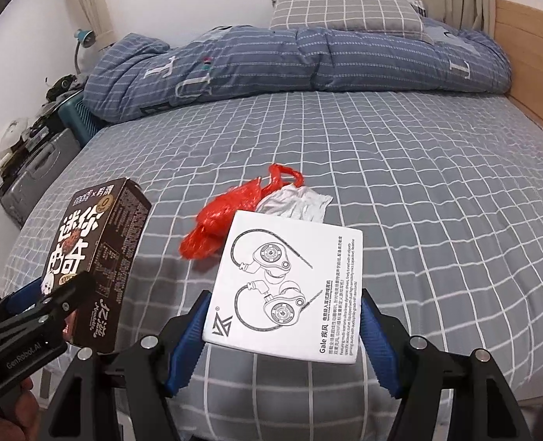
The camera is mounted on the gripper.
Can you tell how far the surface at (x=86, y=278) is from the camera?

12.9 cm

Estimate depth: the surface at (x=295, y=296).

10.3 cm

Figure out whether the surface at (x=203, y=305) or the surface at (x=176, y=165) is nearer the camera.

The surface at (x=203, y=305)

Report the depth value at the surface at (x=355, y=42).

57.8 cm

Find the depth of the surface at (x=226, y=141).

51.9 cm

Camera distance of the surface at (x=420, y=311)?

19.9 cm

